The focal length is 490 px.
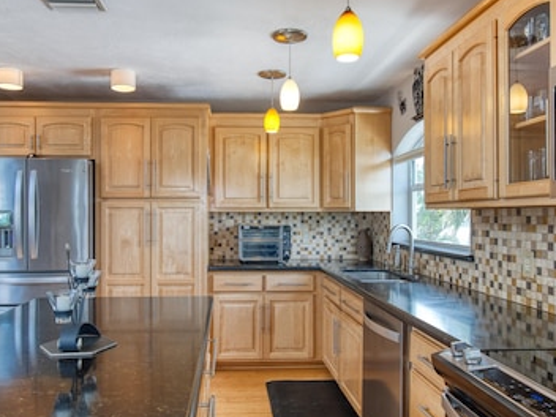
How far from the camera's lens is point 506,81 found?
192 cm

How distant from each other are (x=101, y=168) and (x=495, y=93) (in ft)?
9.87

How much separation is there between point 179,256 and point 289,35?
78.4 inches

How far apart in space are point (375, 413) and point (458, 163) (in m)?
1.32

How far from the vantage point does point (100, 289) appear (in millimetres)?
3895

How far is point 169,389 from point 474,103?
5.56 feet

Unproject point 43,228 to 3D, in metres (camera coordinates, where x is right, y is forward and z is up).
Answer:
(-1.78, 3.68, -0.15)

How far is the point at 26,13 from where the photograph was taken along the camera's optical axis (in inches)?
99.7

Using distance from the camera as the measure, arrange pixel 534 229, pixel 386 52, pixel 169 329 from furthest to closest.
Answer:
pixel 386 52, pixel 534 229, pixel 169 329

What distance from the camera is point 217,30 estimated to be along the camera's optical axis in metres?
2.81

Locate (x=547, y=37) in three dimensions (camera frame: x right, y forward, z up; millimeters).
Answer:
(902, 1706, 574)

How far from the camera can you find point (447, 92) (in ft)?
7.82

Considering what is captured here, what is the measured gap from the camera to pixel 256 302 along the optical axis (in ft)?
13.5

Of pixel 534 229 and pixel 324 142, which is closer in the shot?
pixel 534 229

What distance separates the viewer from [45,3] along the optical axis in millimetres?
2414

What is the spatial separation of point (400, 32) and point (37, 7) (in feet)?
6.40

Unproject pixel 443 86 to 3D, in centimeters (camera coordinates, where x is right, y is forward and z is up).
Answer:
(80, 244, 59)

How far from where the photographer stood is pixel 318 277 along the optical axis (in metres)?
4.11

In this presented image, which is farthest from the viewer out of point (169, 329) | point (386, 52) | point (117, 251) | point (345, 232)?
point (345, 232)

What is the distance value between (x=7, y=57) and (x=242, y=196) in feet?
6.79

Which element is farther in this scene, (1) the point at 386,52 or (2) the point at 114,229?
(2) the point at 114,229

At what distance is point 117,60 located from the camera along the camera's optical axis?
3.35 metres

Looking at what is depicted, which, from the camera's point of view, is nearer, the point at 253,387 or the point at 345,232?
the point at 253,387
